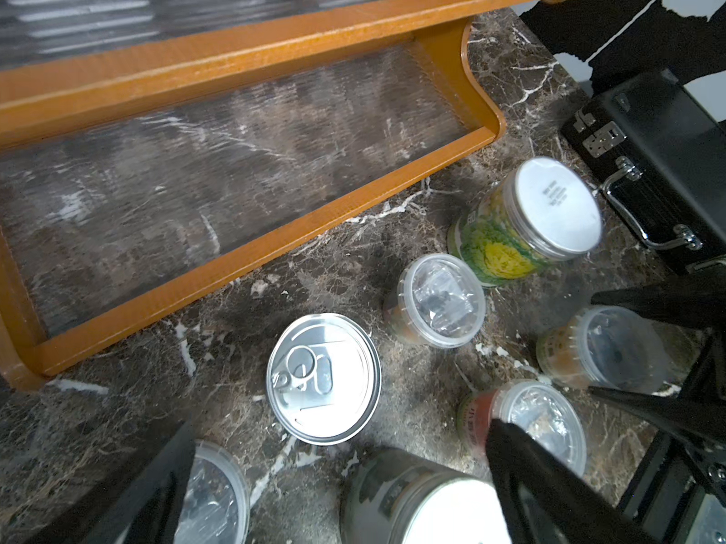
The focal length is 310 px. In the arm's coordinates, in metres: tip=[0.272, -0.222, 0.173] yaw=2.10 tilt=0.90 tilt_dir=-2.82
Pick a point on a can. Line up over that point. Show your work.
Can: at (323, 377)
Where the gripper would land: (300, 421)
Offset right in the picture ~ 0.014 m
Offset up in the picture ~ 0.024 m
Picture right, in the arm's axes = (cos(yaw), sin(yaw)) = (cos(2.10), sin(2.10)) = (-0.505, 0.863)
Picture up, in the arm's axes = (-sin(yaw), cos(yaw)) = (-0.863, -0.505)
Move = offset right * picture right + offset up * picture up = 0.014 * (-0.505, 0.863) + 0.024 * (-0.863, -0.505) = (-0.028, 0.000) m
Goal = tip + move = (0.272, -0.222) + (-0.028, 0.000) = (0.244, -0.222) m
Length of the move = sqrt((-0.028)**2 + 0.000**2) = 0.028 m
Lined up before the move (within 0.02 m)? 0.028 >= 0.02, so no
